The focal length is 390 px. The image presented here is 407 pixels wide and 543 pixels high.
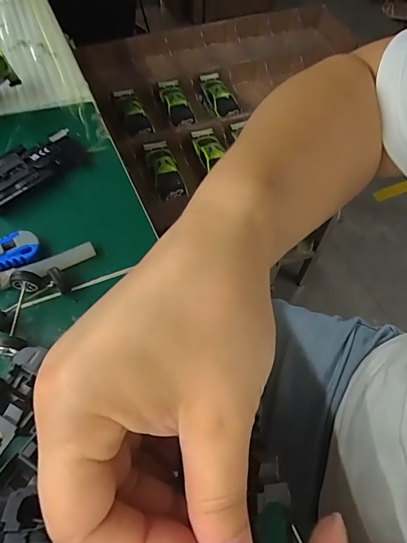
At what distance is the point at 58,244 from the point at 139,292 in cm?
19.8

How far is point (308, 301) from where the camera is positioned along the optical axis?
112.9cm

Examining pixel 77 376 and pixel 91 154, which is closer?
pixel 77 376

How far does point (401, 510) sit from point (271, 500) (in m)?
0.175

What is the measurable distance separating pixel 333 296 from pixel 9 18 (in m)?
0.980

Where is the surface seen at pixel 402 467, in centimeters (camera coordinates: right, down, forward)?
(14.4, 14.2, 28.1)

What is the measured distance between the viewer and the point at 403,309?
1.094m

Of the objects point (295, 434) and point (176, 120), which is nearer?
point (295, 434)

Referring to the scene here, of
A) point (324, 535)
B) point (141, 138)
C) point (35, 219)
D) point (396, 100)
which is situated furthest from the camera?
point (141, 138)

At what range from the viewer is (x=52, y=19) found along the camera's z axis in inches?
17.65

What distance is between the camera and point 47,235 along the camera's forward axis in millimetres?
300

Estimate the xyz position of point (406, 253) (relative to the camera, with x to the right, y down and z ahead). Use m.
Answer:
(0.635, -0.058, 1.213)

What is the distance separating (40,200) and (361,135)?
0.242 meters

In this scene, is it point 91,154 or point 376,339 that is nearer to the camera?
point 91,154

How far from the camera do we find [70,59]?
0.410 meters

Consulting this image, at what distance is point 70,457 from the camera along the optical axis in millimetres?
106

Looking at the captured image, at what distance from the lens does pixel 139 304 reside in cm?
12.0

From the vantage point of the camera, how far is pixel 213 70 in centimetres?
74.0

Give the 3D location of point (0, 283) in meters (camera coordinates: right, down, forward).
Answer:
(-0.139, 0.008, 0.265)

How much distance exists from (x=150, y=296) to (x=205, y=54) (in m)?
0.818

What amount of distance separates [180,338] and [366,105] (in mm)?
214

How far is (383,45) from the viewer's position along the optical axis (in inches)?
10.22

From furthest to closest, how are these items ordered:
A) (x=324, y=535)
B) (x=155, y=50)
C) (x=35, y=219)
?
(x=155, y=50), (x=35, y=219), (x=324, y=535)
